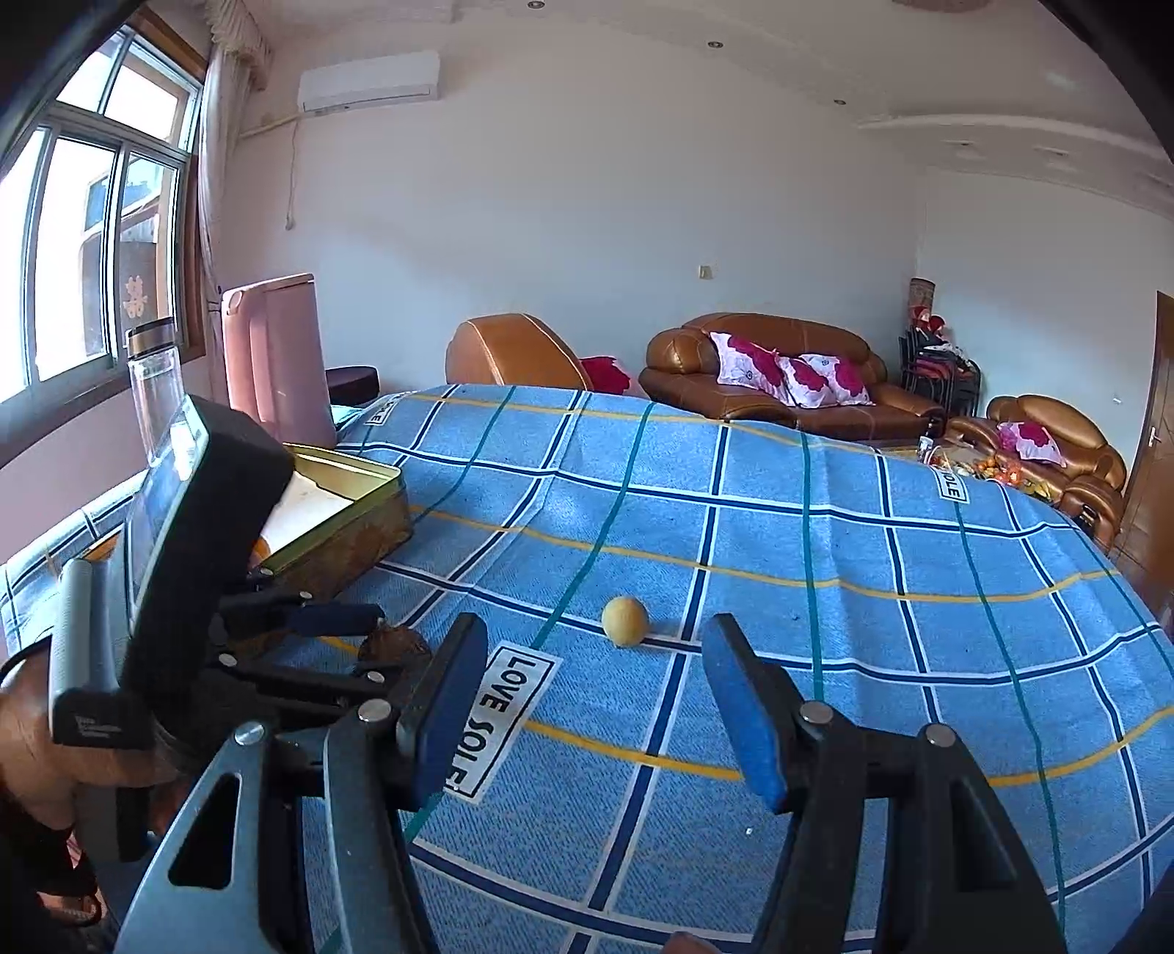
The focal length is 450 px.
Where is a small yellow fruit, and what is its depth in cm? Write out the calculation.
Position in the image: (625, 617)
Edge pixels: (617, 596), (633, 645)
Size in the image = √((633 - 617)² + (645 - 596)²) = 52 px
True size ≈ 2.8 cm
Depth = focal length · true size / size in the image = 450 · 2.8 / 52 = 24.2 cm
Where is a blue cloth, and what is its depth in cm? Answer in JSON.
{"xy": [910, 607], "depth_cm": 25.4}
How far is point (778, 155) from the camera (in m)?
2.285
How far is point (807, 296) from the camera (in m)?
2.856
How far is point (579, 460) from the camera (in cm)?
41.0
